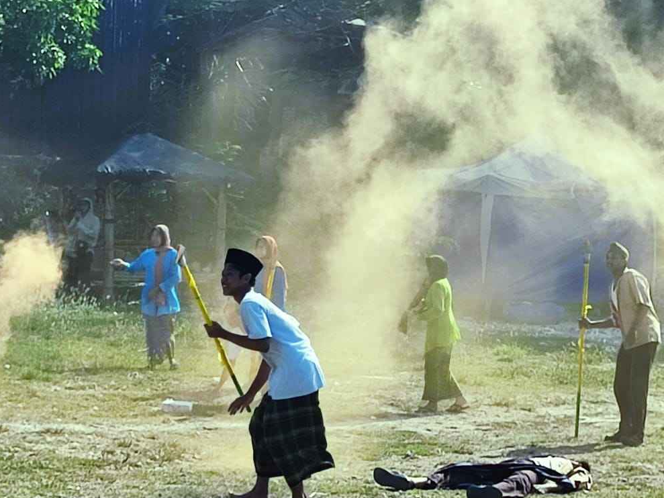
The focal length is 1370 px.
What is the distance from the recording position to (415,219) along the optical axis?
81.2 ft

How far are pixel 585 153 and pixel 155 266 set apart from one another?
35.1ft

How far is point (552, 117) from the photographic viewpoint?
23740 mm

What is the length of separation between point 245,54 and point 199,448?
19033 millimetres

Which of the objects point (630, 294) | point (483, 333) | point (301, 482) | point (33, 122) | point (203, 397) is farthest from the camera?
point (33, 122)

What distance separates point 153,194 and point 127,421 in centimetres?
1699

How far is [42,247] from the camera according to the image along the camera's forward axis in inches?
941

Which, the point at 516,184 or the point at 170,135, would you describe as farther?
the point at 170,135

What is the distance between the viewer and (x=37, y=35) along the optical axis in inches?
972

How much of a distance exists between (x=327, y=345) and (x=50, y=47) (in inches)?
375

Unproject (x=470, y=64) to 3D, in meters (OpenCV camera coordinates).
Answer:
(2.26, -3.00, 22.43)

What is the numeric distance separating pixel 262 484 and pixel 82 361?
823cm

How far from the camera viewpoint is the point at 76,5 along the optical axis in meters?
25.6

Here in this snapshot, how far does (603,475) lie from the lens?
9991mm

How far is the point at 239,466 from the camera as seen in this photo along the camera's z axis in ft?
33.0

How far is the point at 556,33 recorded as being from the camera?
22.7 meters

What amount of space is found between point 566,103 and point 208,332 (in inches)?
633

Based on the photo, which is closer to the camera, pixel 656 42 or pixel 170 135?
pixel 656 42

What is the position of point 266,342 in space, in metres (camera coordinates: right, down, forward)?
(-0.39, 0.55, 8.04)

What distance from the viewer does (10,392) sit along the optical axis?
13853 millimetres

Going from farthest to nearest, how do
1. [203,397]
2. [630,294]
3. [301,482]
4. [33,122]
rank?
[33,122], [203,397], [630,294], [301,482]

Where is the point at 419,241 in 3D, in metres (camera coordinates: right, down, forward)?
(1.56, -0.14, 24.56)

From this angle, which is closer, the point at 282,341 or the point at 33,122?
the point at 282,341
